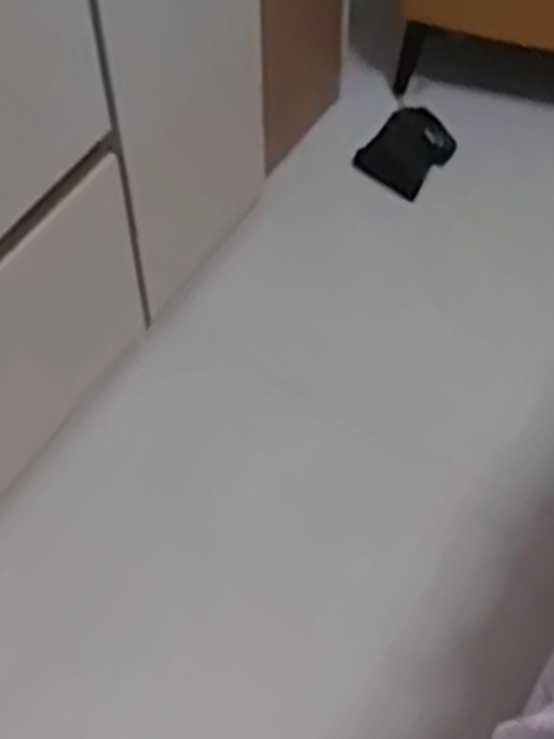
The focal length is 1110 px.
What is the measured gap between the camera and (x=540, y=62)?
1.360 meters

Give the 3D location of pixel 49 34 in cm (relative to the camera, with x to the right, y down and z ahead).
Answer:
(-16.6, -24.6, 84.7)

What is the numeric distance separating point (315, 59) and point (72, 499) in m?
0.595

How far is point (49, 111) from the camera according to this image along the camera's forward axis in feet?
2.885

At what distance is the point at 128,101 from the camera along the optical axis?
1084 mm

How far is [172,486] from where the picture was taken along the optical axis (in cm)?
137.2

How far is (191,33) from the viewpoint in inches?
42.85

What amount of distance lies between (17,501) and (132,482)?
0.287 m

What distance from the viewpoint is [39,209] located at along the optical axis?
3.068 feet

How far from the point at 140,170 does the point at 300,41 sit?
277mm

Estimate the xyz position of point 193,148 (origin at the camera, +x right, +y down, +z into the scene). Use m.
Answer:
(-0.084, -0.227, 1.165)

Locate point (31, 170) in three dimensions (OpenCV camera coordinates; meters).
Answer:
(-0.190, -0.154, 0.892)

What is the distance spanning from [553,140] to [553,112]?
39 millimetres

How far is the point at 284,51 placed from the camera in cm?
125.3

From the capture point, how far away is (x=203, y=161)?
1.182 meters

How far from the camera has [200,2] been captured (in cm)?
107.9
